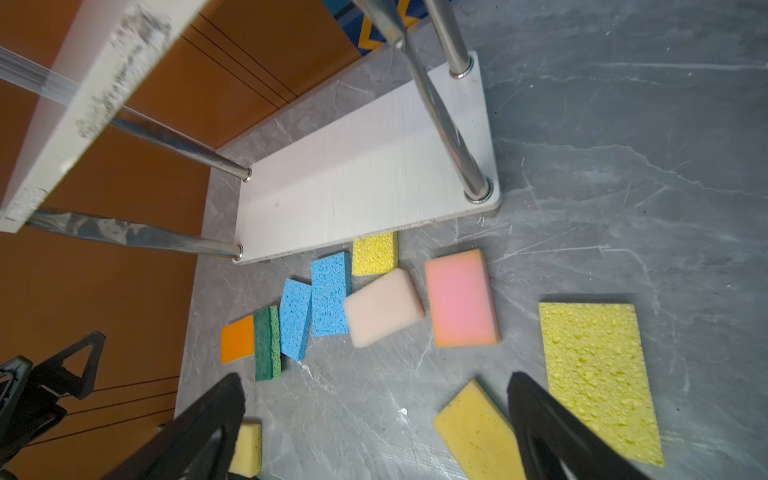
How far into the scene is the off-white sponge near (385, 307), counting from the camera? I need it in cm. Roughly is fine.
From the viewpoint of this photo, the off-white sponge near (385, 307) is 37 centimetres away.
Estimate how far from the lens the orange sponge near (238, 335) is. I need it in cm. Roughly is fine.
The estimated depth of the orange sponge near (238, 335) from the camera is 55 centimetres.
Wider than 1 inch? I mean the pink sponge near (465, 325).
Yes
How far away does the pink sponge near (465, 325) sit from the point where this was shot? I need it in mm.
In camera coordinates, the pink sponge near (465, 325) has a depth of 309 millimetres.
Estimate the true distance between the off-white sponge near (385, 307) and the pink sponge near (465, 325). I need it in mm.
A straight line from the off-white sponge near (385, 307) to the pink sponge near (465, 325) would be 111 millimetres long.
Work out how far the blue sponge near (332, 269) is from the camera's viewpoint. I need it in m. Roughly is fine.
Looking through the camera, the blue sponge near (332, 269) is about 0.46 metres away.
